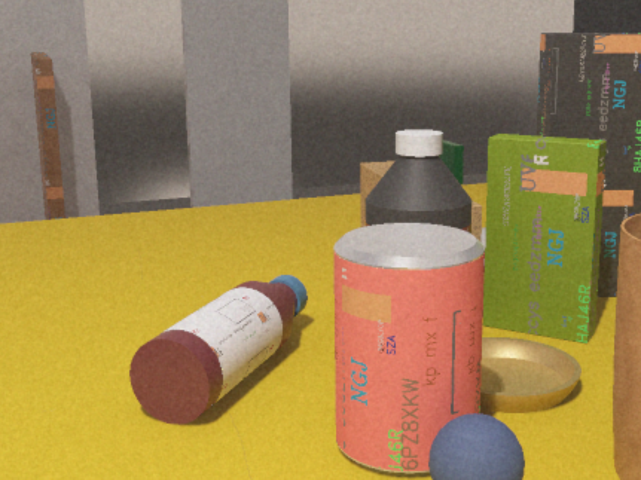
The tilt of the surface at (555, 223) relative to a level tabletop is 90 degrees.
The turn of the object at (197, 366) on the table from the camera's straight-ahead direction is 22 degrees.
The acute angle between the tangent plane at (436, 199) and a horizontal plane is 52 degrees.
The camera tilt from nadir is 75 degrees.
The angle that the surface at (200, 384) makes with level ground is 89 degrees.
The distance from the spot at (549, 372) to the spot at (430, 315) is 0.165 m.
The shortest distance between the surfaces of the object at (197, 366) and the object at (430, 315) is 0.066 m.
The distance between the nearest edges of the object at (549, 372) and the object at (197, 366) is 0.094 m.
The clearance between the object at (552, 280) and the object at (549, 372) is 0.045 m.
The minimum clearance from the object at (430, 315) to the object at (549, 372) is 0.013 m.
